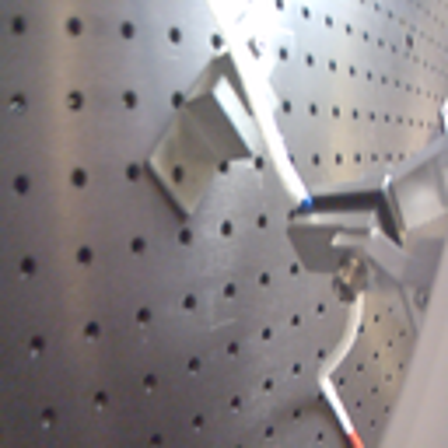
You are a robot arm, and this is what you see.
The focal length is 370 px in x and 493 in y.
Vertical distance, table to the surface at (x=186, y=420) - 0.00 m
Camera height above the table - 0.15 m
